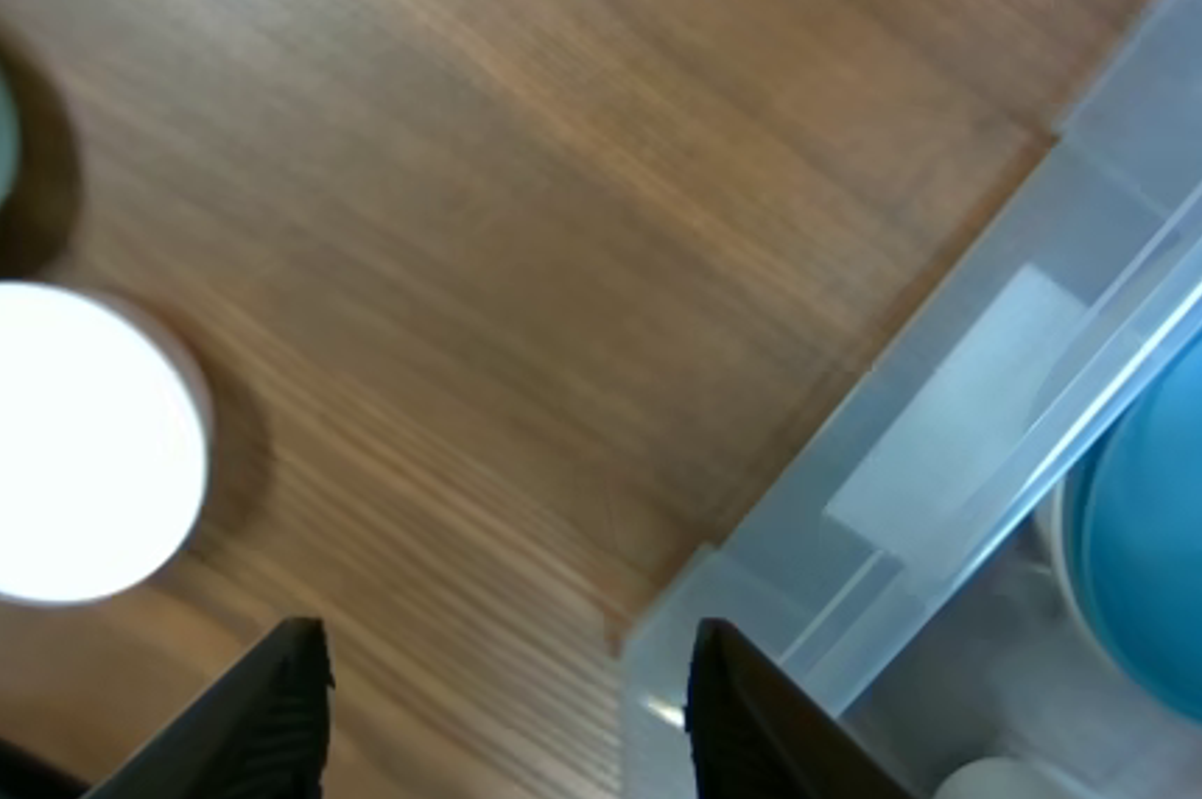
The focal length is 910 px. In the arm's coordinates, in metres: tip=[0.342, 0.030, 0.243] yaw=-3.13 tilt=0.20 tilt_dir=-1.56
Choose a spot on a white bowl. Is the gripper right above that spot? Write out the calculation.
White bowl: at (32, 389)
Where the gripper would land: (514, 260)
Error right in the picture ≈ -0.175 m
Error up in the picture ≈ -0.044 m
Picture right, in the arm's axes = (cos(yaw), sin(yaw)) = (cos(-3.13), sin(-3.13)) = (-1.000, -0.012)
Picture up, in the arm's axes = (-sin(yaw), cos(yaw)) = (0.012, -1.000)
Move = error right × picture right + error up × picture up = -0.175 × (-1.000, -0.012) + (-0.044) × (0.012, -1.000) = (0.174, 0.046) m
Target = tip + move = (0.342, 0.030) + (0.174, 0.046) = (0.516, 0.076) m
Length of the move = √(0.174² + 0.046²) = 0.180 m
Lined up (within 0.02 m)? 0.180 ≥ 0.02, so no
